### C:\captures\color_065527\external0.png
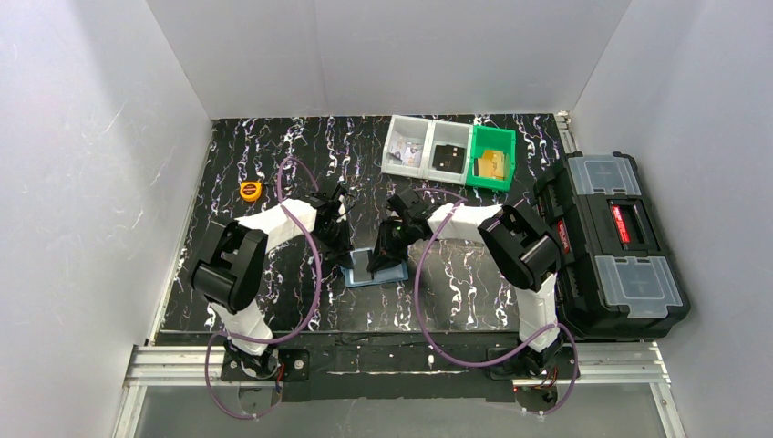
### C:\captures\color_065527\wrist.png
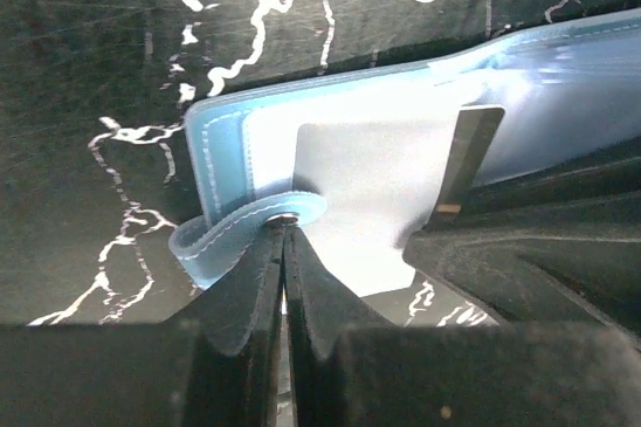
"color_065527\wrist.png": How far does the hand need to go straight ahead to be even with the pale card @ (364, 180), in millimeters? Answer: About 7 millimetres
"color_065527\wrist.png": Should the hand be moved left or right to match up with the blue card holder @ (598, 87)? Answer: Right
